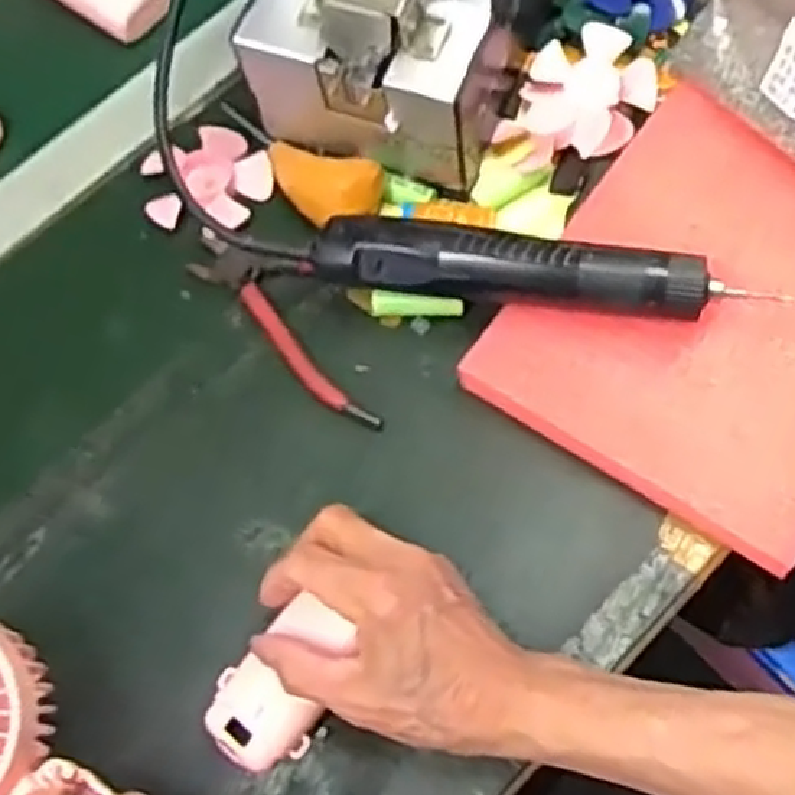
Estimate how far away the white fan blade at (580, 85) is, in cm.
58.7
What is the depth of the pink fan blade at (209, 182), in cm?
57.5
